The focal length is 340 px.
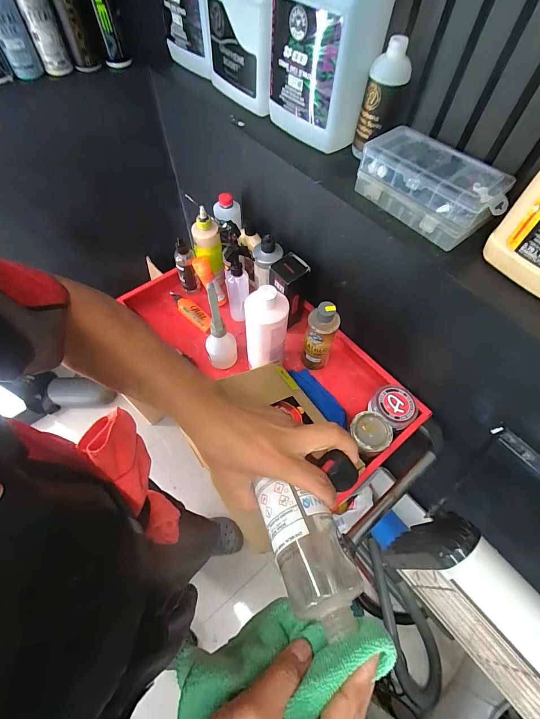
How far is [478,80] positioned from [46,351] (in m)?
0.61

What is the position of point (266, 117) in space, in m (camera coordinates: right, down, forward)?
(-0.006, -0.469, 0.648)

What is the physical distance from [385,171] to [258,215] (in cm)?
34.4

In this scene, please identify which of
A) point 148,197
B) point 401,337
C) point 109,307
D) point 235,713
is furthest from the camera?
point 148,197

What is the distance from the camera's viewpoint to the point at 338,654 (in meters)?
0.24

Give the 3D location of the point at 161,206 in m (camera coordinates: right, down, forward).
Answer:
(-0.328, -0.463, 1.015)

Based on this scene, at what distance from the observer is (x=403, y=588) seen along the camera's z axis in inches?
41.22

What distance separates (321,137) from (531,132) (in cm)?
30.4

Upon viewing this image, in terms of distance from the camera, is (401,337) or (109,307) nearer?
(109,307)

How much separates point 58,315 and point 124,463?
0.607 ft

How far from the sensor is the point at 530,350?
478mm

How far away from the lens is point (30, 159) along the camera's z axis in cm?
79.1

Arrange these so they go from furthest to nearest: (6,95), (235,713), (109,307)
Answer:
1. (6,95)
2. (109,307)
3. (235,713)

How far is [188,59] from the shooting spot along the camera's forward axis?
2.302ft

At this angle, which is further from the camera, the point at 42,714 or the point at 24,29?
the point at 24,29

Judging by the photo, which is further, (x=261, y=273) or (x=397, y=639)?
(x=397, y=639)

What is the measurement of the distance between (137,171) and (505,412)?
102.2cm

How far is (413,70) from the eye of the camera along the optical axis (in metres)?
0.48

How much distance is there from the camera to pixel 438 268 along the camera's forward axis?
0.51 meters

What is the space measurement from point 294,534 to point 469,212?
1.448 feet

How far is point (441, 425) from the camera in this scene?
63.5cm

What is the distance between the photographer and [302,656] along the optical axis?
0.26 m

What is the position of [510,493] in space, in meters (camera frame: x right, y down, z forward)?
(0.453, 0.252, 0.630)
